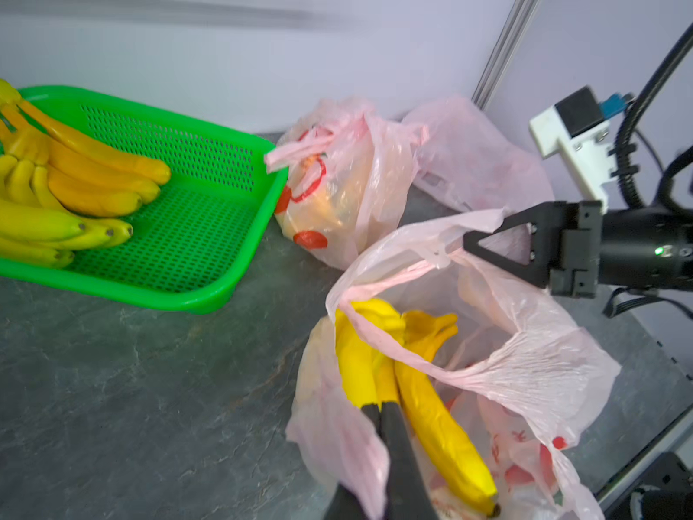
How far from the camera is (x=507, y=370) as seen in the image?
185 millimetres

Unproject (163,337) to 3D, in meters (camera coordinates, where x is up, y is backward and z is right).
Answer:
(-0.087, -0.373, -0.218)

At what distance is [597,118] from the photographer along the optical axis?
0.645ft

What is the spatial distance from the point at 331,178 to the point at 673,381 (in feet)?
2.034

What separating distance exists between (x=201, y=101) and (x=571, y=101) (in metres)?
0.578

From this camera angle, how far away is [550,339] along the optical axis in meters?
0.190

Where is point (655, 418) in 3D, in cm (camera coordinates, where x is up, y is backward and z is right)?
(-21.9, -39.1, 45.5)

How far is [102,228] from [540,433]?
449mm

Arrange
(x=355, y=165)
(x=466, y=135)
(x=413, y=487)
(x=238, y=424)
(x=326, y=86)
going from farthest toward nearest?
(x=466, y=135) → (x=326, y=86) → (x=355, y=165) → (x=238, y=424) → (x=413, y=487)

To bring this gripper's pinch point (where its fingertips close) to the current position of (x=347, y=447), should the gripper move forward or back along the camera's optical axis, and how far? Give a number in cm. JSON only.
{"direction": "back", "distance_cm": 2.1}

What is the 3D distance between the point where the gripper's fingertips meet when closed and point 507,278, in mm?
185

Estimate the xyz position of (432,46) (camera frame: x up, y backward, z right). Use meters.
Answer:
(0.440, -0.622, 0.190)

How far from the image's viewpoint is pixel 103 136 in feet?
1.526

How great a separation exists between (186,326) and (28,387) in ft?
0.471

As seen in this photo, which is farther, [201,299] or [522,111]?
[522,111]

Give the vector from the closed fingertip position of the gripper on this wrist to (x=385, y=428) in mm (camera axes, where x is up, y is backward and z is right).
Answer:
(6, 16, 2)

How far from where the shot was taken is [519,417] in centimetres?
19.7

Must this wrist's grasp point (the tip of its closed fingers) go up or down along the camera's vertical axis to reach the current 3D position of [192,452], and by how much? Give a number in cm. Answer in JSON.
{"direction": "down", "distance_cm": 13.5}

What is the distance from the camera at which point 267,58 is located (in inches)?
21.22

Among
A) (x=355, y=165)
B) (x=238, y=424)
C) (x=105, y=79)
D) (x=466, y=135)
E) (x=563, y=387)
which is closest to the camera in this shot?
(x=563, y=387)

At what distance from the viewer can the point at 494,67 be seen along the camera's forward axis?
0.702 meters

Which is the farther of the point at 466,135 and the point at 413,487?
the point at 466,135

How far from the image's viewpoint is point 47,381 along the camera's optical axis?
1.101 feet

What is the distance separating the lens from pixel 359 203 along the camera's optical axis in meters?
0.396

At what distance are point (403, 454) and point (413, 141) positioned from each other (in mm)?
509

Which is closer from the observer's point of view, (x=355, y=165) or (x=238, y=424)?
(x=238, y=424)

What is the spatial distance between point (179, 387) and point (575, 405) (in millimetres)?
378
